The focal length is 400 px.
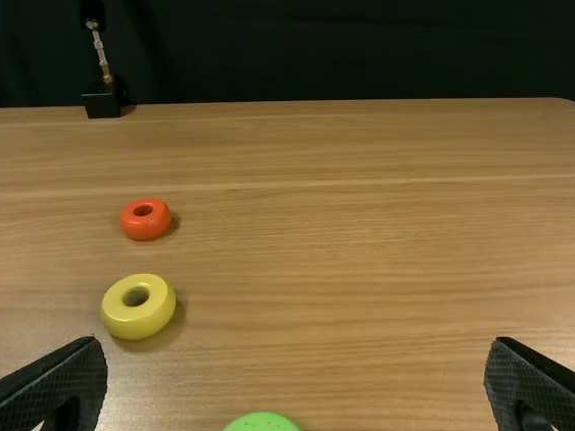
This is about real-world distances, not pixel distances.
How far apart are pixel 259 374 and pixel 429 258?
0.167 m

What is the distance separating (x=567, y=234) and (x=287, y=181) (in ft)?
0.871

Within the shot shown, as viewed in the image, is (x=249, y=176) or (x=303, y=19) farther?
(x=303, y=19)

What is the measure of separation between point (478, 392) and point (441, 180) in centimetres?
24.0

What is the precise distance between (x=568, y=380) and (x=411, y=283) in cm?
24.1

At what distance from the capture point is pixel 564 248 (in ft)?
1.086

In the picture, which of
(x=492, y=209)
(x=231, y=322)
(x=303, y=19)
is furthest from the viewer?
(x=303, y=19)

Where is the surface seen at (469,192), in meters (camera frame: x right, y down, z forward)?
(0.186, -0.024, 0.401)

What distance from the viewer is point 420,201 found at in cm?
38.8

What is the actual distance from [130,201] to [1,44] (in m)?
0.504

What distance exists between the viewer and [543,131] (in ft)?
1.674

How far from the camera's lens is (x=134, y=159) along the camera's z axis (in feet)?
1.515

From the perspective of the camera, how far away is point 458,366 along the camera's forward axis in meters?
0.247

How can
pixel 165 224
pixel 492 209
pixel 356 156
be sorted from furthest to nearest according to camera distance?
pixel 356 156 > pixel 492 209 > pixel 165 224

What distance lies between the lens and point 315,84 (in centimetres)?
66.4

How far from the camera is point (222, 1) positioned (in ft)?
1.980

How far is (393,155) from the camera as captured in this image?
1.513ft

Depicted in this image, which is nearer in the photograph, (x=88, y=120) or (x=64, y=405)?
(x=64, y=405)

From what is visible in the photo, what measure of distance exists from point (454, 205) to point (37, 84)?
71.9 centimetres

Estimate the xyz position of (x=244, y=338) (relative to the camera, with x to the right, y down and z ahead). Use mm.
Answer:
(-29, 83, 266)

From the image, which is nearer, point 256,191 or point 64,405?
point 64,405

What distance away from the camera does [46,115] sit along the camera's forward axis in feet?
1.858

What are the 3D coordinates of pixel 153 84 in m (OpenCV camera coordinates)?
(-0.231, -0.227, 0.686)
